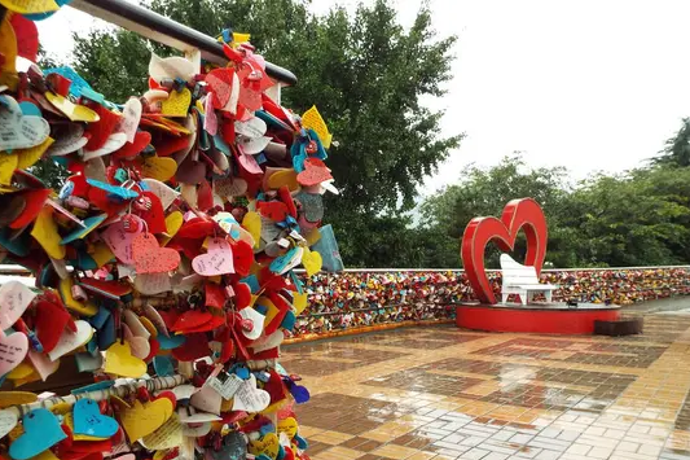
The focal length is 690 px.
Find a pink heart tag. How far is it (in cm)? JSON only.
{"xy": [7, 351], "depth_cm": 95.1}
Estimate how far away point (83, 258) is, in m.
1.087
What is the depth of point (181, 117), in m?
1.261
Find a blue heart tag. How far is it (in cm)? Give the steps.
Position in the image: (36, 436)
Endpoints: (12, 458), (57, 417)
Apparent span = √((57 - 12)² + (458 - 417)²) = 61 px
Real span ≈ 8.8 cm
Distance from the camera = focal length · real span / apparent span = 690 · 8.8 / 61 = 99.5 cm
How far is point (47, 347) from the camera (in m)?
1.014
